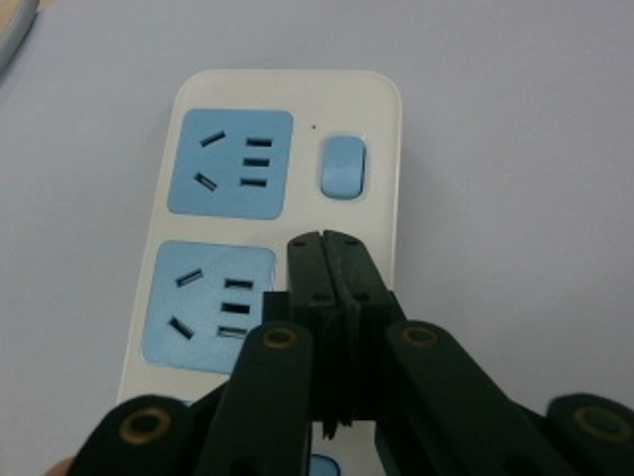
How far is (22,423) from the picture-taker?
13.8cm

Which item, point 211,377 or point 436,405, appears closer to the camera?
point 436,405

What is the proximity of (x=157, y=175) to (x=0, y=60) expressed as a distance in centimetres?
9.4

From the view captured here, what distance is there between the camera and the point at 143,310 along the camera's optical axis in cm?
11.5

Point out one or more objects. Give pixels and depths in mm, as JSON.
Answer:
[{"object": "white power strip", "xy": [284, 209], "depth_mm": 119}, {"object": "blue switch", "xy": [339, 167], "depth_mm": 119}]

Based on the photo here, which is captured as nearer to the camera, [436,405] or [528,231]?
[436,405]

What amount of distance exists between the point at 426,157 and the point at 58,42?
0.163 m

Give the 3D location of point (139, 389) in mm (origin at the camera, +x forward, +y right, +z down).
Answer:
(109, -47, 40)

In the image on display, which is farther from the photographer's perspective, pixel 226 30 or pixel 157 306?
pixel 226 30

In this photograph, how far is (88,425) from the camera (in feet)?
0.448

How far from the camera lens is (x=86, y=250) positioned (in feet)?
0.500

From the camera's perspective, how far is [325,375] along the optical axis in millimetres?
78

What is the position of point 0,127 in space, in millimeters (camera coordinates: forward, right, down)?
(170, -132, -46)

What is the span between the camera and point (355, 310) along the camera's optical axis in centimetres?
7.5

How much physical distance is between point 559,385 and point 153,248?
0.408 feet

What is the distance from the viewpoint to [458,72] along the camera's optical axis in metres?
0.159

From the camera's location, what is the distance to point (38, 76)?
17.5 centimetres

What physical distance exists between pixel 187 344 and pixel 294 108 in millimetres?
73
